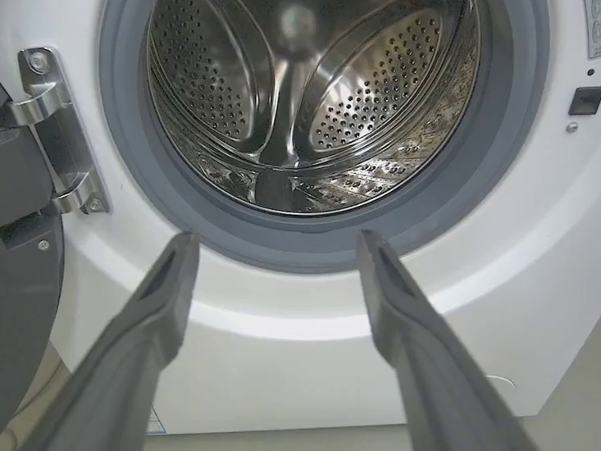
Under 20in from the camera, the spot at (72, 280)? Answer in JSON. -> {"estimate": true}
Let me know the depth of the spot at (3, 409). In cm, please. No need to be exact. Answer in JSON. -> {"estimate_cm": 32}
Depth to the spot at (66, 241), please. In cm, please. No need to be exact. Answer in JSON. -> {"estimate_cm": 36}
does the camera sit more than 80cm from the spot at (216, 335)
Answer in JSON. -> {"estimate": false}
